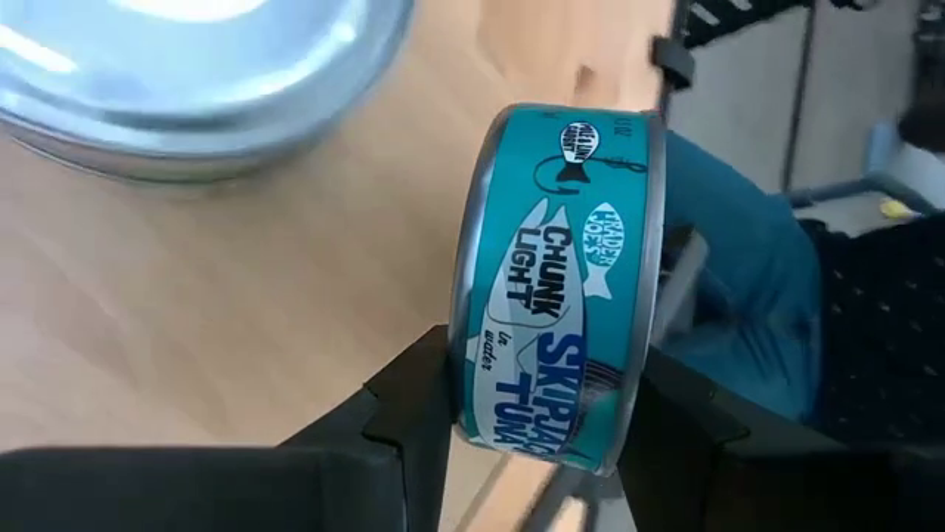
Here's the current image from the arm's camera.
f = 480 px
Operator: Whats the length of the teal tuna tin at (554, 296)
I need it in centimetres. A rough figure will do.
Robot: 7 cm
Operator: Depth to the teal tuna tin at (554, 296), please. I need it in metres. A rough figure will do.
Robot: 0.08 m
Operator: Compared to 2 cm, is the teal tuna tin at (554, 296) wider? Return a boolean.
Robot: true
